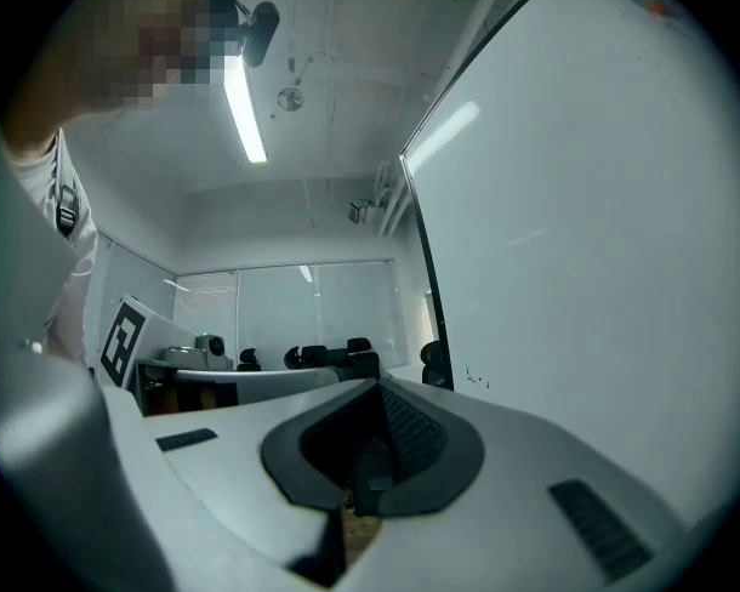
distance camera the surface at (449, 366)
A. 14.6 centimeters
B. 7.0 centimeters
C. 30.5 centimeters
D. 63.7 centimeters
C
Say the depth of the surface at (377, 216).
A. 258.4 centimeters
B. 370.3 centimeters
A
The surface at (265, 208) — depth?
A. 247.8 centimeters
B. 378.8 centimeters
A
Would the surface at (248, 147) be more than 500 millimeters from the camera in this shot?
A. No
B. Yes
B
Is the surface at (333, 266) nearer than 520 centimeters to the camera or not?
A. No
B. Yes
B
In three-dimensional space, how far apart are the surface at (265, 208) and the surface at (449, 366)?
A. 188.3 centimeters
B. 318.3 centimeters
B
